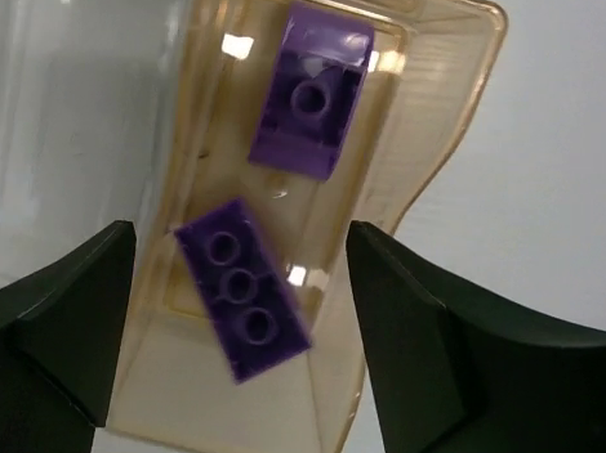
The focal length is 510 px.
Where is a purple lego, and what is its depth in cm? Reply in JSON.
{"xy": [249, 301], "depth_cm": 19.1}
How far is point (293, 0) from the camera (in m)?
0.188
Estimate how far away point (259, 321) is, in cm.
19.3
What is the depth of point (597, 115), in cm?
19.9
